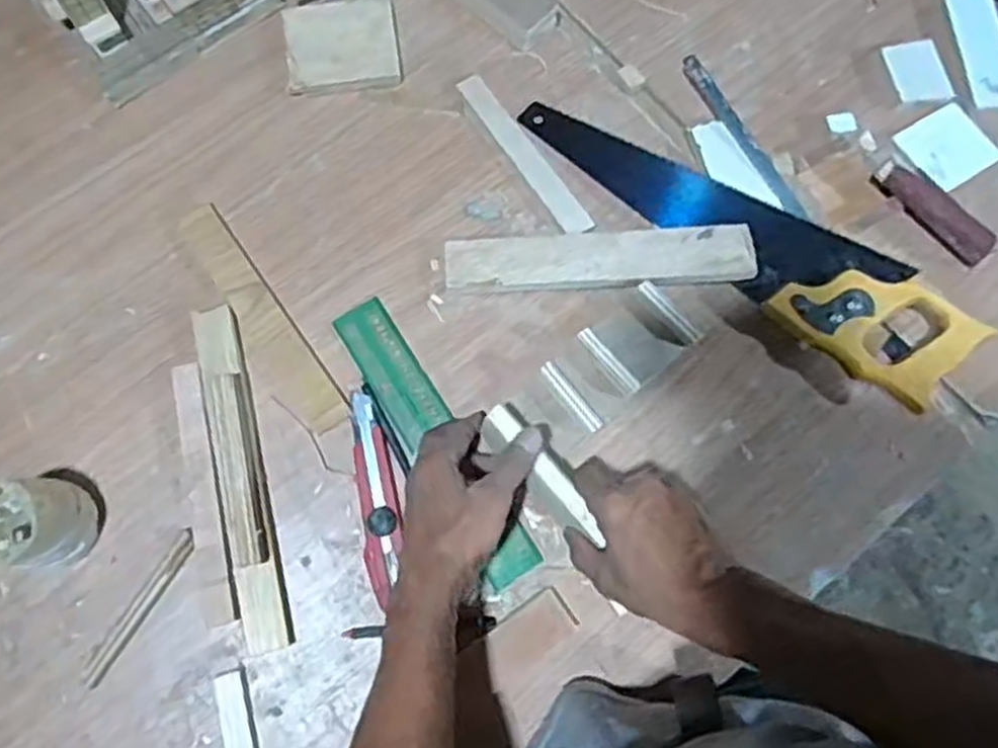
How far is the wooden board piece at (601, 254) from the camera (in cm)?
67.1
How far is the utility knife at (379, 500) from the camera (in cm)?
63.0
